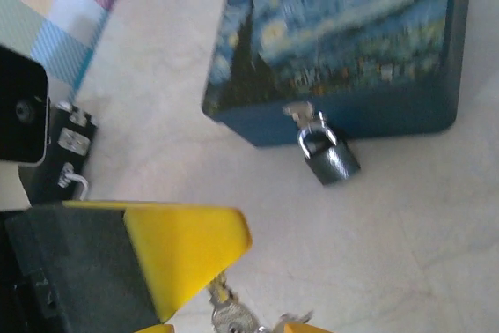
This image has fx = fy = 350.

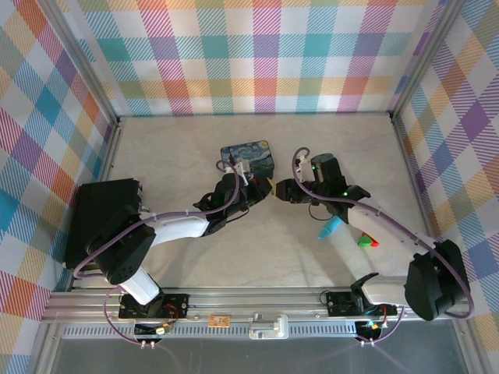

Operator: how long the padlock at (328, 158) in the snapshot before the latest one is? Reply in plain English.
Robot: Along its longest axis, the padlock at (328, 158) in the snapshot before the latest one measures 0.050 metres.
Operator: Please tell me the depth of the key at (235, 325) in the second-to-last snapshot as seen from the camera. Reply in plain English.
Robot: Seen from the camera, the key at (235, 325) in the second-to-last snapshot lies at a depth of 0.120 metres.
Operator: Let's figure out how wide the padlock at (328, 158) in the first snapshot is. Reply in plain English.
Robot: For the padlock at (328, 158) in the first snapshot, the width is 0.029 metres.
